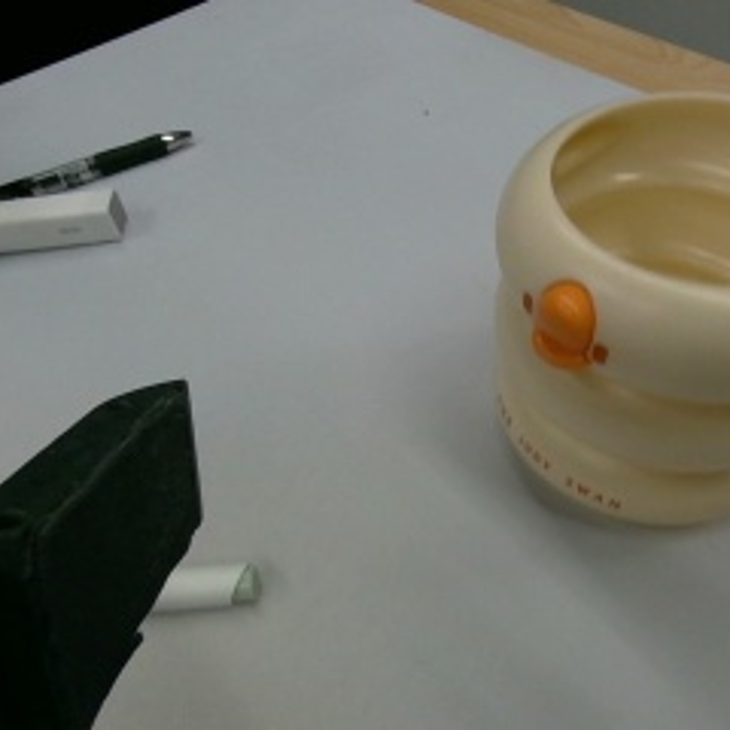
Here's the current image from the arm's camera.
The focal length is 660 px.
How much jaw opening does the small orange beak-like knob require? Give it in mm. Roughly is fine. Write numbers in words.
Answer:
Fifteen millimetres.
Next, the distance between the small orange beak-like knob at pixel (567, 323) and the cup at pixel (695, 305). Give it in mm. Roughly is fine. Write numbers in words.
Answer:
Twenty-seven millimetres.
